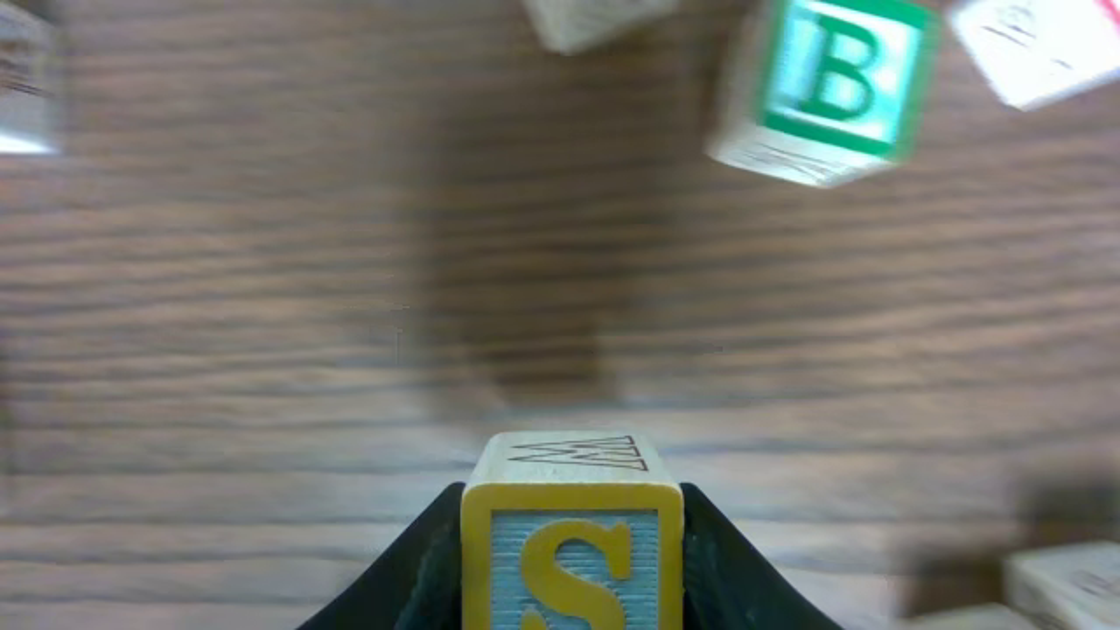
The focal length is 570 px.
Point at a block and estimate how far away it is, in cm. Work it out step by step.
Location: (573, 501)
Endpoints: (462, 530), (681, 530)
Apparent span = 681 - 462 = 219 px
Physical span ≈ 2.9 cm
Depth = focal length × physical span / apparent span = 570 × 2.9 / 219 = 7.5 cm
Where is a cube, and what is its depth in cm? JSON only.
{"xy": [1040, 42], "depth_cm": 12.2}
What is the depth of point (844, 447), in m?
0.142
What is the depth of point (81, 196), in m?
0.134
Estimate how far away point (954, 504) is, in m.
0.144
